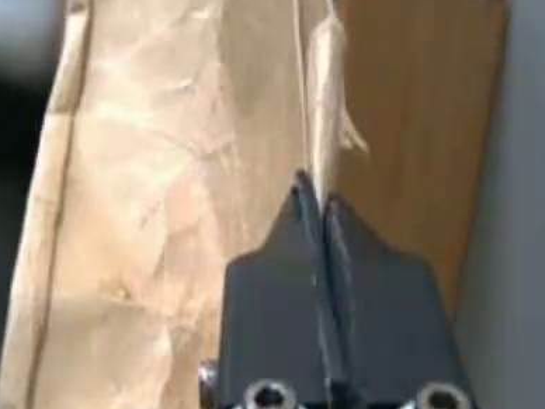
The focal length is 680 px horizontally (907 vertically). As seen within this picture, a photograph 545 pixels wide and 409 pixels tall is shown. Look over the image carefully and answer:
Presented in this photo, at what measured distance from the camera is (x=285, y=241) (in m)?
0.130

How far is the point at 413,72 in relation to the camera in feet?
2.024

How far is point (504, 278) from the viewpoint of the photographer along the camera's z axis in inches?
28.66

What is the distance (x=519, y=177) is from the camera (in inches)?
28.95

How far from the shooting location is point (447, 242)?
30.27 inches

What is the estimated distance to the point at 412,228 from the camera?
2.281 ft

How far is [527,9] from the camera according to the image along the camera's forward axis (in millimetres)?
711

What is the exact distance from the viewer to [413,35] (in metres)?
0.601
